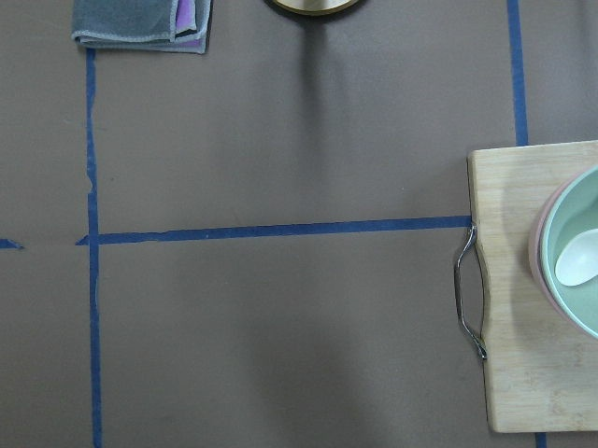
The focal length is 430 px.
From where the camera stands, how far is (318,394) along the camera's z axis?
15.40 inches

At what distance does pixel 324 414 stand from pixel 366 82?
30.6 centimetres

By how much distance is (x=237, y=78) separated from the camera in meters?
0.411

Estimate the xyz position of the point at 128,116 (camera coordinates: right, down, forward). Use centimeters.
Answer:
(-16.7, -10.4, 42.1)

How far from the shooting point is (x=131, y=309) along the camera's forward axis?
1.354ft

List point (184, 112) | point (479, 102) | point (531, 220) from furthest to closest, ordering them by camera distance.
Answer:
point (184, 112)
point (479, 102)
point (531, 220)

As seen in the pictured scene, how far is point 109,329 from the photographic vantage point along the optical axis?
1.358 feet

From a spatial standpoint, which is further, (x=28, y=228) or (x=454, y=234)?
(x=28, y=228)

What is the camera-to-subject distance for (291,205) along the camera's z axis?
15.78 inches

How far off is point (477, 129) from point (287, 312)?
23.8 centimetres

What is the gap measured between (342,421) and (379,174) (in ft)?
0.741

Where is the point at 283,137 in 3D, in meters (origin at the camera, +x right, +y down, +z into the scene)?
(-0.016, -0.080, 0.404)

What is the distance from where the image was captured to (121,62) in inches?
16.67

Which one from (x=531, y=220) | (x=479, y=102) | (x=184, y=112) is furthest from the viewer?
(x=184, y=112)

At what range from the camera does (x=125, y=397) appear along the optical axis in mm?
410

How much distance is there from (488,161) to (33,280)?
44.1cm

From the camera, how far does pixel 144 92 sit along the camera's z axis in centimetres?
42.0

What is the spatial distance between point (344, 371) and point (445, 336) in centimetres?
9.5

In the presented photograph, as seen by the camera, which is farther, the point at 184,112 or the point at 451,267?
the point at 184,112

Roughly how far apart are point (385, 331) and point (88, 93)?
1.200 feet

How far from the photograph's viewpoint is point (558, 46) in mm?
382

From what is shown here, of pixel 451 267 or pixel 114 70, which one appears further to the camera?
pixel 114 70

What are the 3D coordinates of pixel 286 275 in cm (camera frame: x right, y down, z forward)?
(-1.3, 4.9, 39.9)
